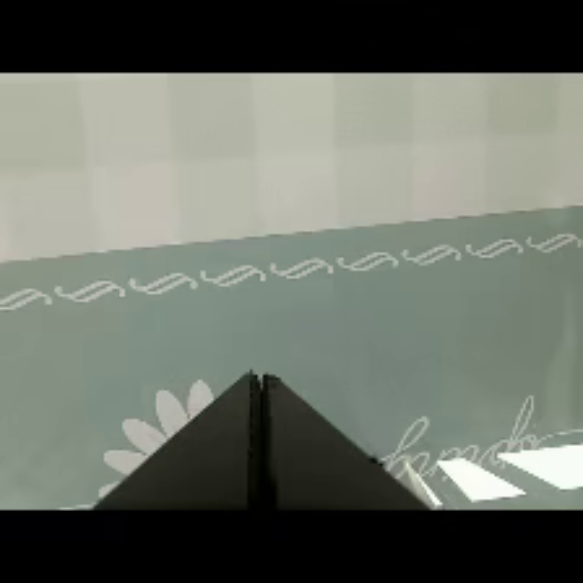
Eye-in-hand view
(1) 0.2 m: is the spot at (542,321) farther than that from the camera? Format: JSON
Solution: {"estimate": true}
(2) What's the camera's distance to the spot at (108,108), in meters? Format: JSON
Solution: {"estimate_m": 0.29}
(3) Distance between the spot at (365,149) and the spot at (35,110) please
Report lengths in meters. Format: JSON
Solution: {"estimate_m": 0.16}
